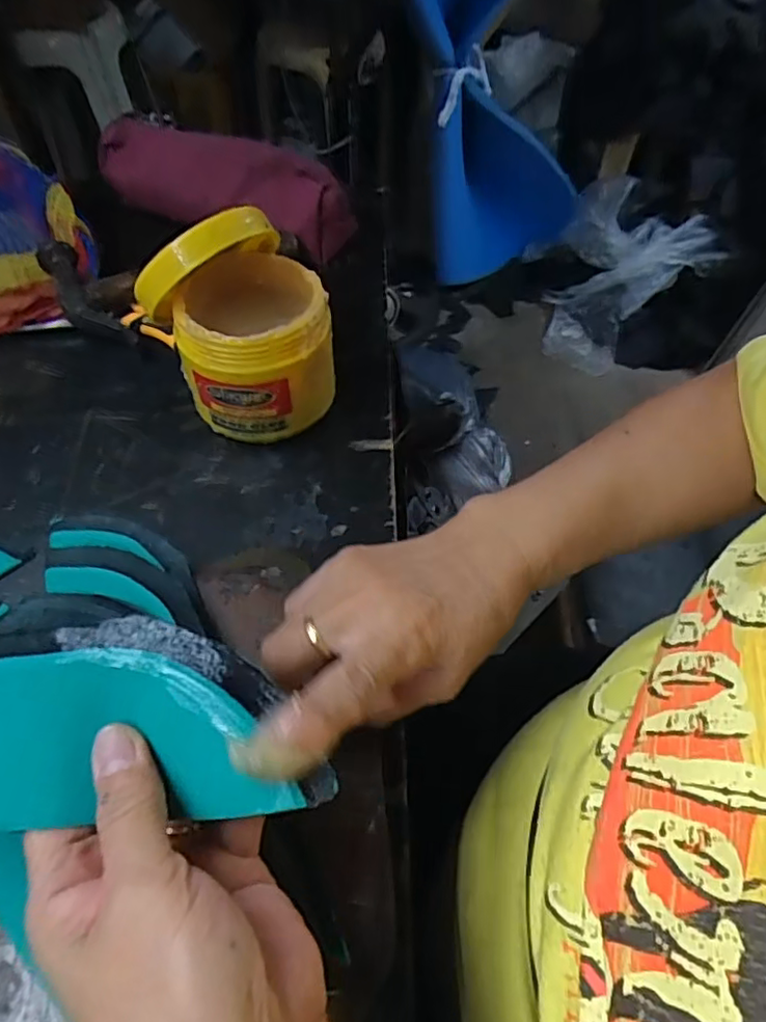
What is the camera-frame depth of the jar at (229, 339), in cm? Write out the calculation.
Edges: (173, 240), (320, 419)
Physical span parallel to the image plane ≈ 14.6 cm
Span in pixels = sqrt((320 - 173)^2 + (419 - 240)^2) = 232 px
Focal length ≈ 630 px
Depth = focal length * physical span / span in pixels = 630 * 14.6 / 232 = 39.6 cm
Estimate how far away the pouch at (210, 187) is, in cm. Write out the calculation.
Edges: (100, 146), (357, 226)
Physical span parallel to the image plane ≈ 23.7 cm
Span in pixels = sqrt((357 - 100)^2 + (226 - 146)^2) = 269 px
Depth = focal length * physical span / span in pixels = 630 * 23.7 / 269 = 55.5 cm
